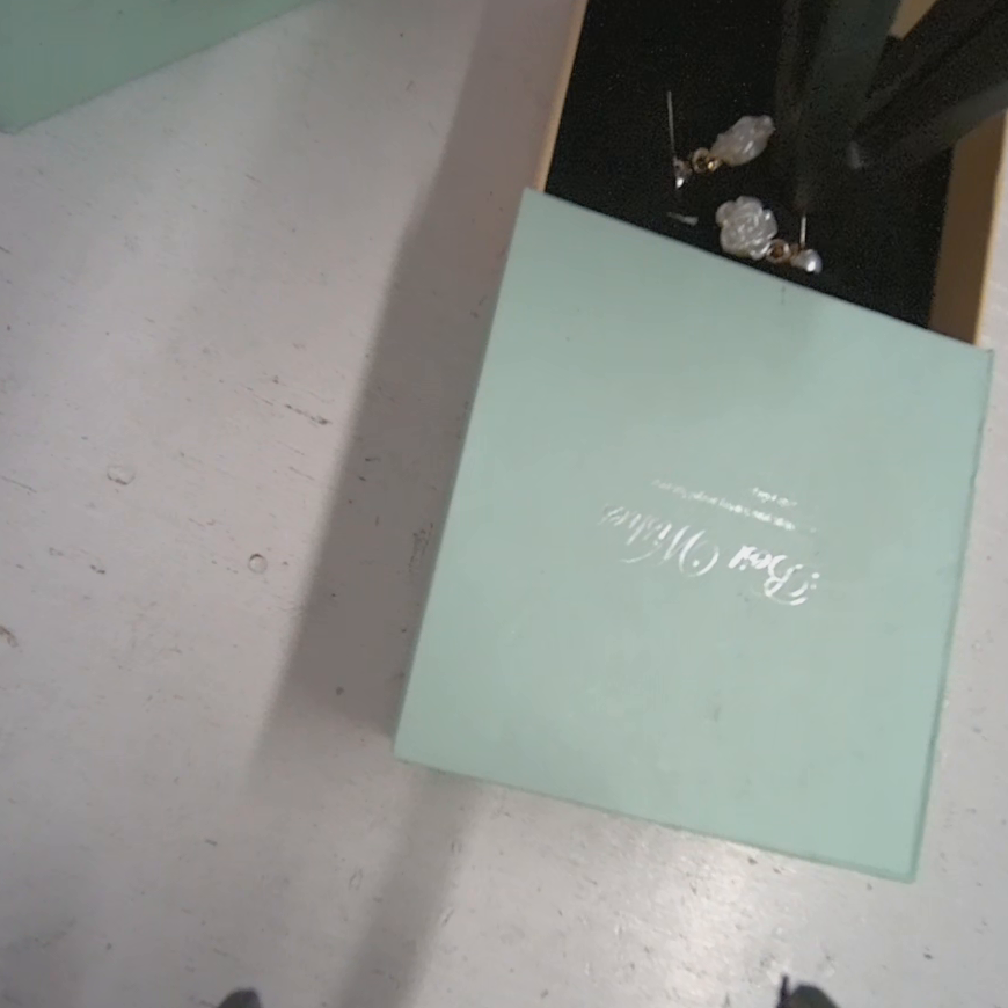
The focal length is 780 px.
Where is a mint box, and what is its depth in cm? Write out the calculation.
Location: (687, 626)
Edges: (498, 300), (983, 413)
Apparent size = √((983 - 498)² + (413 - 300)²) = 498 px
Physical size ≈ 9.0 cm
Distance from the camera = focal length · physical size / apparent size = 780 · 9.0 / 498 = 14.1 cm
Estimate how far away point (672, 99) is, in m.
0.165
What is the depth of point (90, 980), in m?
0.138
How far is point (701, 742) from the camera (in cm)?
12.8
